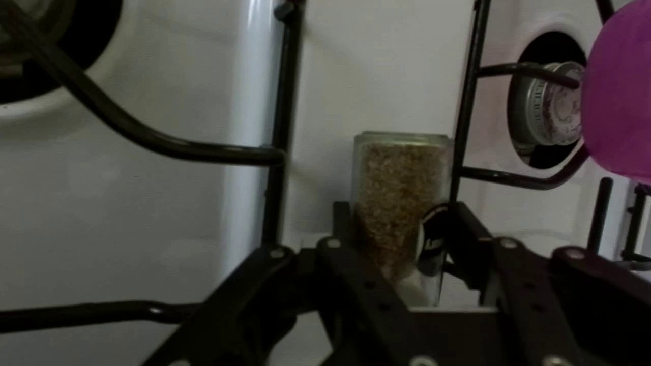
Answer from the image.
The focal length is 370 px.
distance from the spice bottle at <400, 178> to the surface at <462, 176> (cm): 8.8
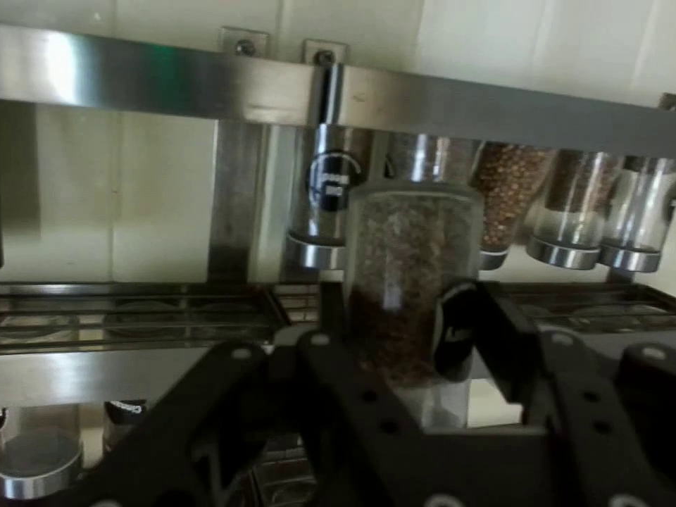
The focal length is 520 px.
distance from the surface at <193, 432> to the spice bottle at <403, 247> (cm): 8.1
